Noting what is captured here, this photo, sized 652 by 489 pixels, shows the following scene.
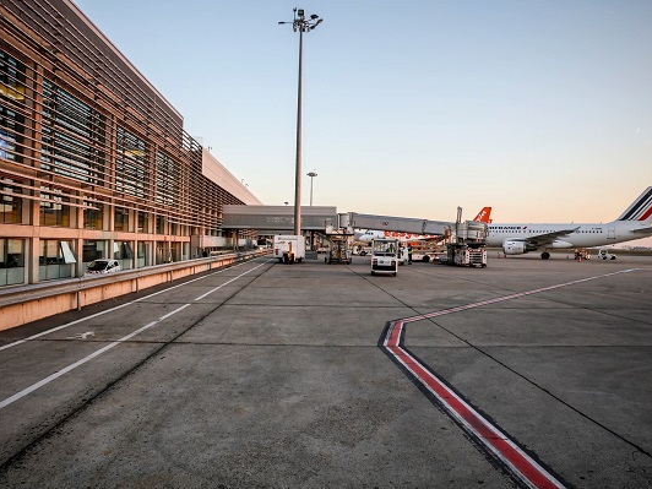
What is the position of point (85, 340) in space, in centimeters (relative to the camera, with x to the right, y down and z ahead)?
(-513, 204, 822)

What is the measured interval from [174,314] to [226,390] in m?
6.42

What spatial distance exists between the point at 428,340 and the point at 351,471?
18.2 feet

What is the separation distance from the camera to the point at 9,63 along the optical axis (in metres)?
13.5

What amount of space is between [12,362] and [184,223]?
2363 cm

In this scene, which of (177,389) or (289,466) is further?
(177,389)

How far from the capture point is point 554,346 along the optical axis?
27.4 feet

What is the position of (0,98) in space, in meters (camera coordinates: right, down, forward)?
(-10.52, -4.71, 12.47)

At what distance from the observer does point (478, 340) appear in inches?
347

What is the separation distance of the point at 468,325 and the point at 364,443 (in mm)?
7163

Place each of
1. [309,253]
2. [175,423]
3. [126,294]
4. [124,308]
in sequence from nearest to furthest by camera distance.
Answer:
[175,423] < [124,308] < [126,294] < [309,253]

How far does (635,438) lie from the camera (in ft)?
14.2

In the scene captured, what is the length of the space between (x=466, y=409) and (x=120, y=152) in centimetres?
2097

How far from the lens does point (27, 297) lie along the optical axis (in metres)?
9.42

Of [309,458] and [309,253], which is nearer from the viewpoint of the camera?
[309,458]

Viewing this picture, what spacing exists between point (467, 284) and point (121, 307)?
16312mm

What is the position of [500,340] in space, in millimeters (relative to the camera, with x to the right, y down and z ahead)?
(3987, 2184, 8831)

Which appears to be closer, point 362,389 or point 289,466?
point 289,466

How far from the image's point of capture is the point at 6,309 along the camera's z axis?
8994mm

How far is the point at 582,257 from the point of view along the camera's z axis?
55.3m

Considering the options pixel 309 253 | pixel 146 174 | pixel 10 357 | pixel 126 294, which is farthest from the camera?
pixel 309 253

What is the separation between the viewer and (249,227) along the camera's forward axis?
2042 inches

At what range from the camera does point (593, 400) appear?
5405 mm
